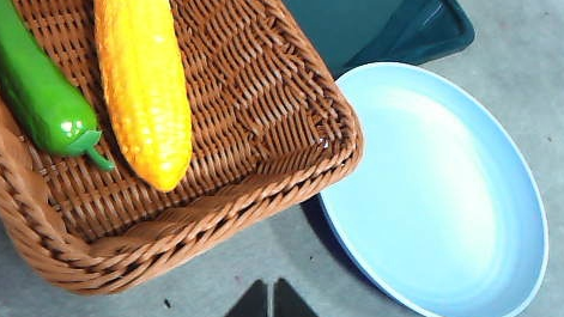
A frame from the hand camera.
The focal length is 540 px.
Query: Which way must the brown wicker basket at x=249, y=78 move to reach the corn, left or right?
Result: left
Query: Would you say the green pepper sits to the left of the gripper?
Result: yes
